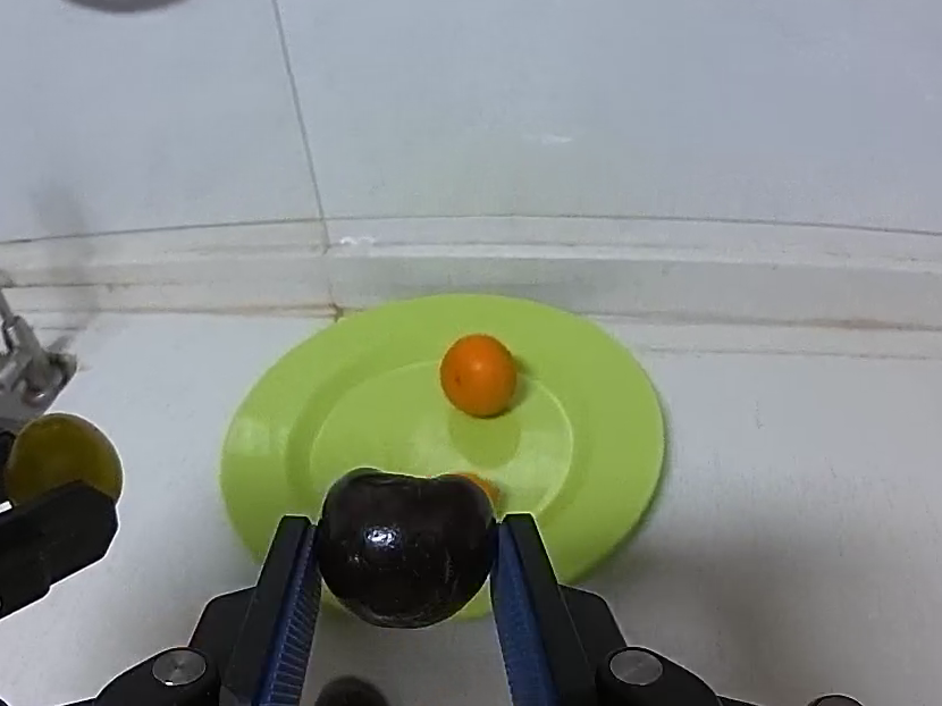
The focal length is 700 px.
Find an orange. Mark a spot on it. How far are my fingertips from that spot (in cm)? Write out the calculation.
Where the fingertips would meet: pixel (410, 538), depth: about 12.9 cm
Orange: pixel (480, 378), depth: about 33.9 cm
Ahead = object depth - fingertip depth = 33.9 - 12.9 = 21.0 cm
Right of the fingertips: about 3.6 cm
Down from the fingertips: about -2.1 cm
Total distance = sqrt(ahead^2 + right^2 + down^2) = sqrt(21.0^2 + 3.6^2 + (-2.1)^2) = 21.4 cm
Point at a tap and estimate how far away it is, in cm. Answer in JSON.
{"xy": [26, 368], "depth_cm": 45.1}
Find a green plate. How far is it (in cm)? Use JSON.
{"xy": [574, 455], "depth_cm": 32.5}
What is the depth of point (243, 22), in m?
0.365
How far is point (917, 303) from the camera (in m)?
0.351
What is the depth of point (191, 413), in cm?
40.4
